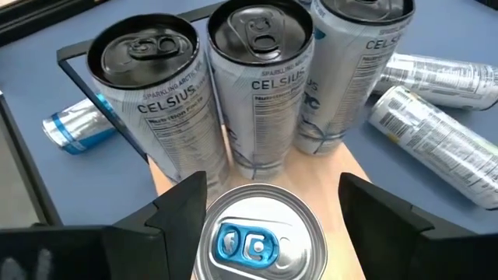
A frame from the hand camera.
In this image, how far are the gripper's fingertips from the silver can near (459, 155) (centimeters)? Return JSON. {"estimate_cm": 24.1}
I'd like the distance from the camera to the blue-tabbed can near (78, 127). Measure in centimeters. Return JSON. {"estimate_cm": 28.1}
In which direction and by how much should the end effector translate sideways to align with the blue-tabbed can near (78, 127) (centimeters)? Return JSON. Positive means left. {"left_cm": 20.6}
